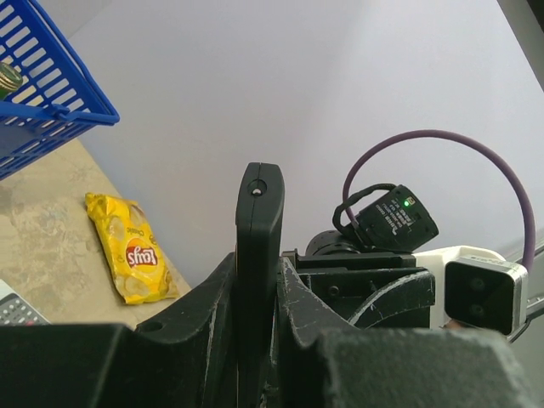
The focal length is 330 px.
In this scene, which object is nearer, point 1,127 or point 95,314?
point 1,127

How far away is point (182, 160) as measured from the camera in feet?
2.60

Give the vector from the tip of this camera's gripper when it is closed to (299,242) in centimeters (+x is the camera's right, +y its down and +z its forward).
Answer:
(6.3, 6.4, 66.7)

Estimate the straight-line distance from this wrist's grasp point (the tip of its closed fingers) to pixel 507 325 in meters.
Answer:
0.16

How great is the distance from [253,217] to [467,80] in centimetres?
83.1

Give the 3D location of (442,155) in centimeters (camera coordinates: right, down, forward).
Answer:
(38.5, -12.0, 76.7)

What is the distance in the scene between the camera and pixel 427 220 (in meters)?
0.28

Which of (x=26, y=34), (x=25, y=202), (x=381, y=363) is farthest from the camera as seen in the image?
(x=25, y=202)

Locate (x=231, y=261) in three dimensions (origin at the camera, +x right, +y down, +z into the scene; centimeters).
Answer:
(-1.8, 2.2, 13.1)

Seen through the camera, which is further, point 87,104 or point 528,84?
point 528,84

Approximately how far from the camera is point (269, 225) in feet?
0.29

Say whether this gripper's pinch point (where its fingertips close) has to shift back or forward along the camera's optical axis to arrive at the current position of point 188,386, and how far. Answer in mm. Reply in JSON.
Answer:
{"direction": "back", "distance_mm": 84}

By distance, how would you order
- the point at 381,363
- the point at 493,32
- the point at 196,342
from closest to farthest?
the point at 381,363, the point at 196,342, the point at 493,32

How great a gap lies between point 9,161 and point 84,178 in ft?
0.88

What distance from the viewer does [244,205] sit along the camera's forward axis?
9.1 centimetres

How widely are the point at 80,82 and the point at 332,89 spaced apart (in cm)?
50.5

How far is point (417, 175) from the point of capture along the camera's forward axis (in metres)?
0.78

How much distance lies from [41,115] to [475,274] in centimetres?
41.1

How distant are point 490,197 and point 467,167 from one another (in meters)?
0.10

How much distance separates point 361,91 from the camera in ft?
2.46

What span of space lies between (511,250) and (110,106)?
2.989 ft

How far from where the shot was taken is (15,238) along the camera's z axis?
18.06 inches

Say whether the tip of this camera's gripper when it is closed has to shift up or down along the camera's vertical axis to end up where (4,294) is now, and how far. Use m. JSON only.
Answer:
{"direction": "down", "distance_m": 0.079}

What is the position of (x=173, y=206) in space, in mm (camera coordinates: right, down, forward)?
(-254, 1, 812)

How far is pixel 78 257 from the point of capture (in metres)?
0.54

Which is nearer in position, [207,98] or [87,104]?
[87,104]

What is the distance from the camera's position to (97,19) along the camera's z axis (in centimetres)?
74.5
